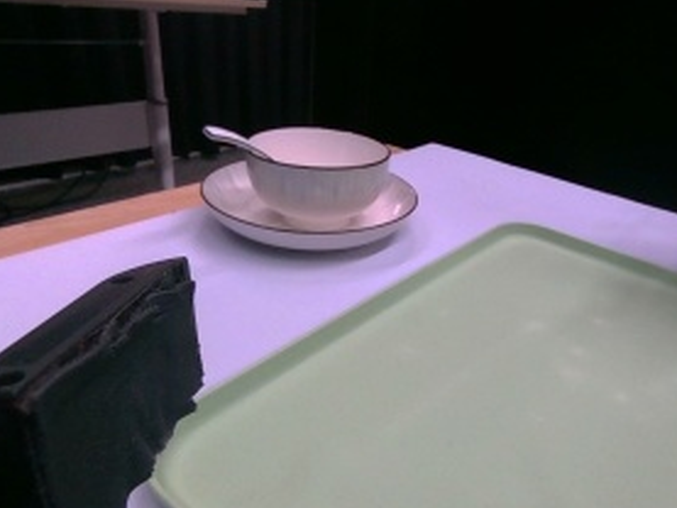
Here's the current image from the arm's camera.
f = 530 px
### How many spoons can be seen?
There is one spoon.

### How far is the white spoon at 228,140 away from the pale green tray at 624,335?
31.5 cm

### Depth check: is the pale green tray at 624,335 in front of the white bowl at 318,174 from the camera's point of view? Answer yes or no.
Yes

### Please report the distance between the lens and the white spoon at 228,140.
41.0 cm

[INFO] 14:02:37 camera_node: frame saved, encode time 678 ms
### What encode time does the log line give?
The log line gives an encode time of 678 ms.

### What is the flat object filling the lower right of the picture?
It is a pale green tray with a raised rim.

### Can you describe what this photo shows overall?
A table with a white covering holds some crockery and a pale green tray, with a spoon resting in the bowl. A dark gripper finger with a ragged surface pokes in at the lower left. The background is mostly dark, with part of a pale stand or frame at the upper left.

